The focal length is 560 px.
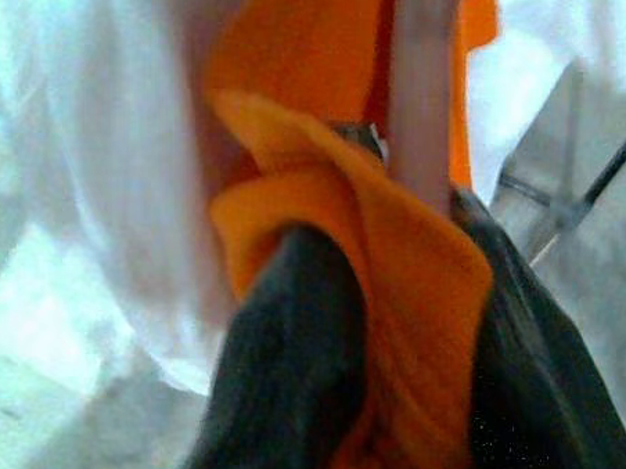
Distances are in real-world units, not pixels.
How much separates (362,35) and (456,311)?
0.048 metres

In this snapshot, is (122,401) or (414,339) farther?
(122,401)

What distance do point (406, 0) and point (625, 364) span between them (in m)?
0.864

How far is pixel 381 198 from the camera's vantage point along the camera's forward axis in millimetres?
63

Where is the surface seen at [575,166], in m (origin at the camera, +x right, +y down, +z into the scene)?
(0.436, -0.113, 0.913)

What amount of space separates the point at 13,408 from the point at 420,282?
73.3 centimetres

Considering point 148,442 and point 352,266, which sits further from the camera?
point 148,442

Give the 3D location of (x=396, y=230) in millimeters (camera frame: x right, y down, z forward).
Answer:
(9, -1, 62)

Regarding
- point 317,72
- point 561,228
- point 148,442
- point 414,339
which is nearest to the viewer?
point 414,339

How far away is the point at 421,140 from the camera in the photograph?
0.239ft

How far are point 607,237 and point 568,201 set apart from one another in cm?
8.3

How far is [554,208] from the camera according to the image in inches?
33.99

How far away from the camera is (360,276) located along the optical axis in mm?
64

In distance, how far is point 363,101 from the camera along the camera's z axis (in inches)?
3.41

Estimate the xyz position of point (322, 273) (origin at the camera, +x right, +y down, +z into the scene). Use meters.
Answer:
(0.001, 0.004, 0.063)

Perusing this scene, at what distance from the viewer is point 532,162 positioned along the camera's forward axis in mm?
906

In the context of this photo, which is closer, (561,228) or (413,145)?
(413,145)

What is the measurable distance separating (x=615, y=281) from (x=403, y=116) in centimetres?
89.1

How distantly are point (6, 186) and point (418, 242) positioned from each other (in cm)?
84.8

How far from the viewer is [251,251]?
0.073 m

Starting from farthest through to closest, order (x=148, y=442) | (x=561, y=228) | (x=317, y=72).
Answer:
(x=561, y=228), (x=148, y=442), (x=317, y=72)

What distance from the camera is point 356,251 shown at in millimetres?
65

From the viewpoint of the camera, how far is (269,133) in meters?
0.077
